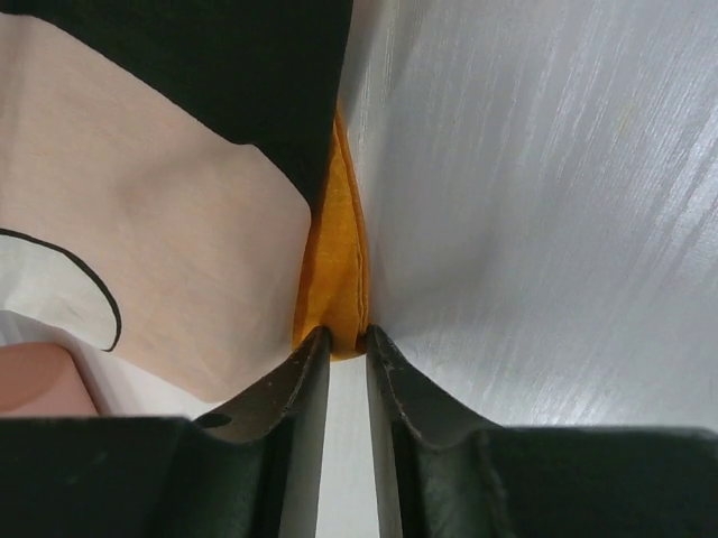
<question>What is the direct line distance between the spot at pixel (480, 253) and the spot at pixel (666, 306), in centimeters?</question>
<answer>4.6</answer>
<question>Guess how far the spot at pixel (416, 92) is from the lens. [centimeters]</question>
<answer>10.2</answer>
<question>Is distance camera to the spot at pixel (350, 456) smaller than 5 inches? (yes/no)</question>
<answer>no</answer>
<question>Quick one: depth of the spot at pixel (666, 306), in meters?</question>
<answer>0.105</answer>
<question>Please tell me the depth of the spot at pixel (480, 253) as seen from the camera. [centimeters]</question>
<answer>11.7</answer>
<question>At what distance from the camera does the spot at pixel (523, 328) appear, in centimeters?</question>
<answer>12.3</answer>
